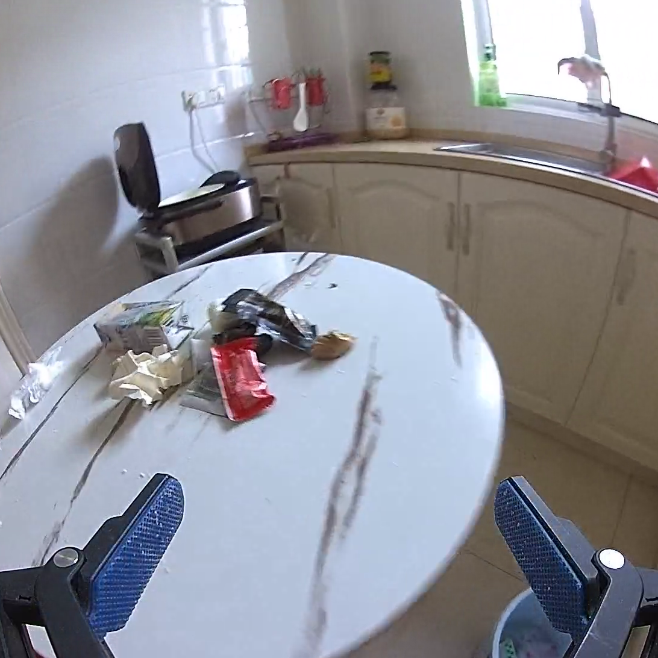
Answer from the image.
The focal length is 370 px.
The real width of the red wrapper located at (244, 388) is roughly 36mm.
The z-distance from the camera to the red wrapper located at (244, 388) is 280mm.
